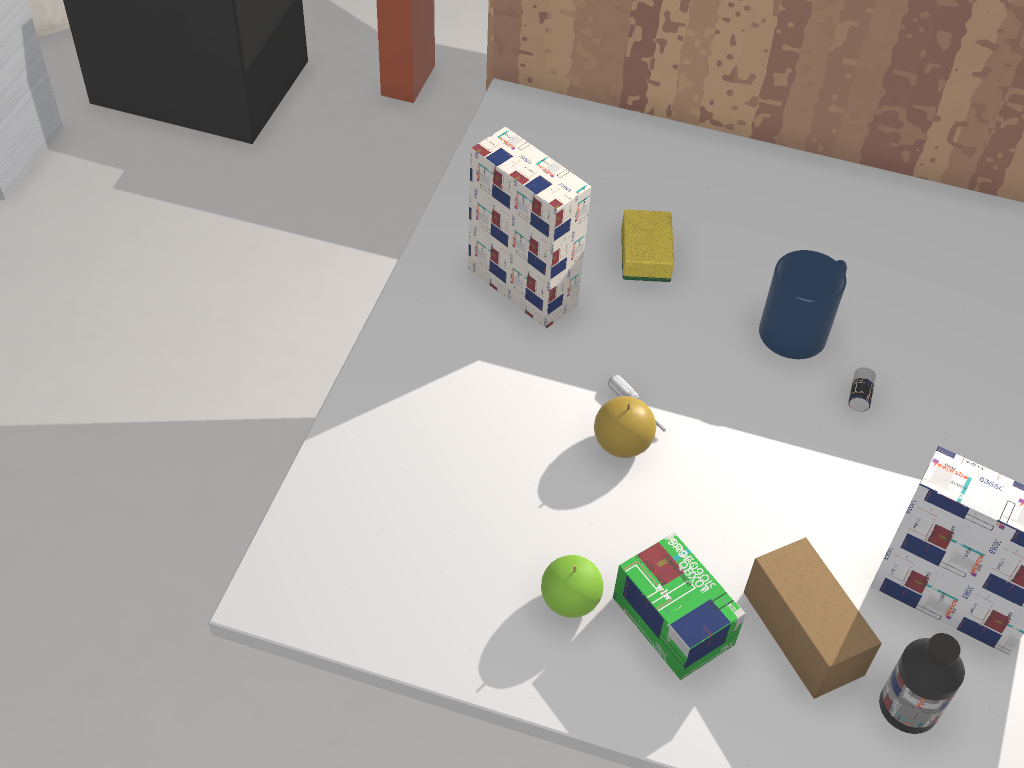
Looking at this photo, what's the depth of the mug @ column 799, row 317?
[a] 79 cm
[b] 162 cm
[c] 38 cm
=> b
In this picture, how far from the camera is the box @ column 678, row 605?
[a] 77 cm
[b] 137 cm
[c] 244 cm
=> b
Need to know the nearer one: the sponge @ column 647, row 245 or the bottle @ column 922, row 683.
[a] the bottle
[b] the sponge
=> a
What is the distance between the bottle @ column 922, row 683 and the mug @ column 799, row 317, measured point to point?
[a] 49 cm
[b] 71 cm
=> a
Can you tell me whether the spot at pixel column 454, row 72 or the spot at pixel column 638, row 242 is closer to the camera?
[a] the spot at pixel column 454, row 72
[b] the spot at pixel column 638, row 242
=> b
Please tell me the depth of the spot at pixel column 713, row 657 as seen from the camera.
[a] 141 cm
[b] 78 cm
[c] 461 cm
[d] 255 cm
=> a
Let me know the depth of the spot at pixel column 796, row 622.
[a] 137 cm
[b] 591 cm
[c] 285 cm
[d] 1230 cm
=> a
